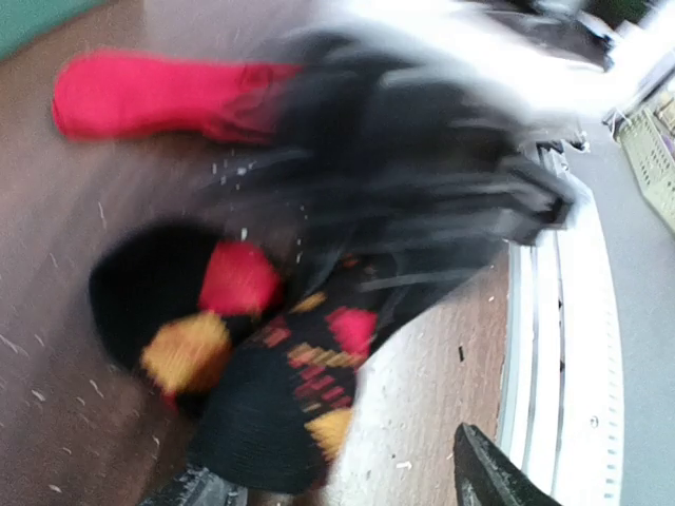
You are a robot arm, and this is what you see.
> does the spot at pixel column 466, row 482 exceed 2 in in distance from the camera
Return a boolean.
true
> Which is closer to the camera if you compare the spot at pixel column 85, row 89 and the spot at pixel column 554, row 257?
the spot at pixel column 85, row 89
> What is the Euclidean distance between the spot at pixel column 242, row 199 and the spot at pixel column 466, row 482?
7 in
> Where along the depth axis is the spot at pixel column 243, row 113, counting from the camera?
8 in
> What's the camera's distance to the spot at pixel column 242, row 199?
7 in
